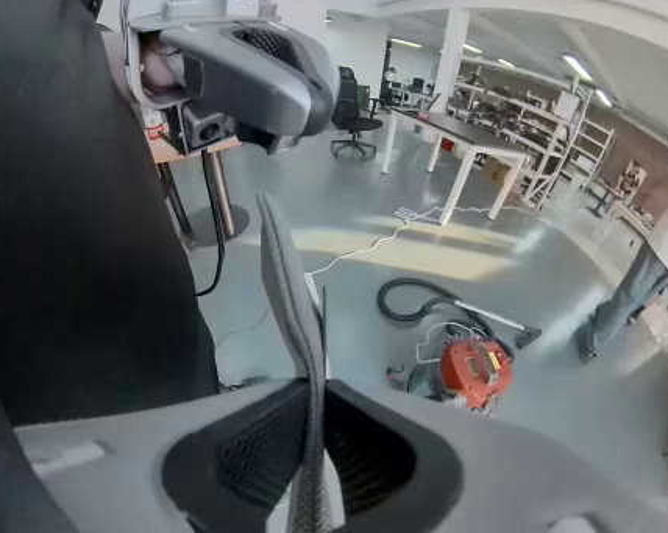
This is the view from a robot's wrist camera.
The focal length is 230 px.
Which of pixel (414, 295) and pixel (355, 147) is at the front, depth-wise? pixel (414, 295)
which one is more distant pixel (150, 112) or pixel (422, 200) pixel (422, 200)
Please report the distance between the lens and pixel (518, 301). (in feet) 4.4 feet
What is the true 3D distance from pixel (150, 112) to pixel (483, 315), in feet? 6.5 feet
